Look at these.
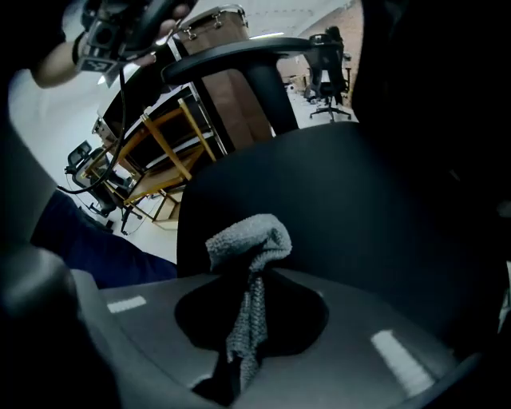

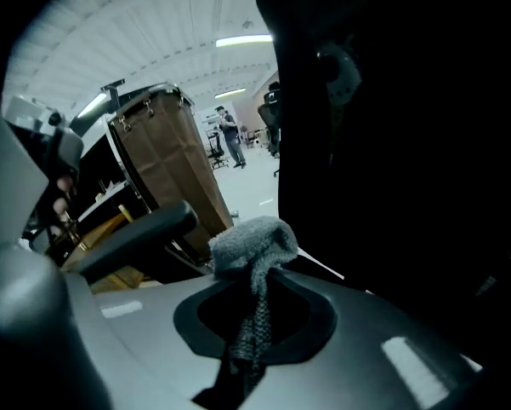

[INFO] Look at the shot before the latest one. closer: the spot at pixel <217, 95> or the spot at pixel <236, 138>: the spot at pixel <217, 95>
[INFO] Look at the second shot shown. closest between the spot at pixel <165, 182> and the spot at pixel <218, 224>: the spot at pixel <165, 182>
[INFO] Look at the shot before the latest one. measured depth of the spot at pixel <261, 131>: 0.648 m
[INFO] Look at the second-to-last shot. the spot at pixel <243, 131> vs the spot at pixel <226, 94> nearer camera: the spot at pixel <226, 94>
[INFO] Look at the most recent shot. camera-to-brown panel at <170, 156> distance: 0.484 m
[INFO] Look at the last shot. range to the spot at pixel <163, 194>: 0.534 m
